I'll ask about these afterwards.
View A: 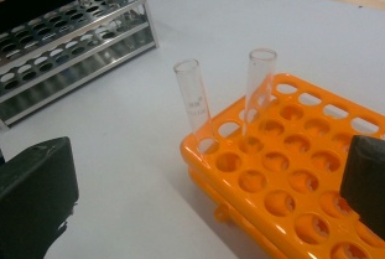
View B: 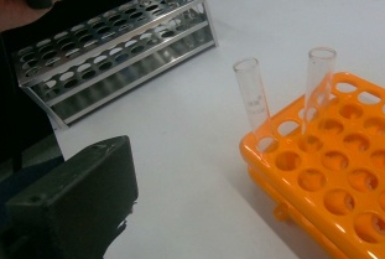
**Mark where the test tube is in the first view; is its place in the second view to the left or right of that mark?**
right

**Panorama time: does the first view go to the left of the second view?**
no

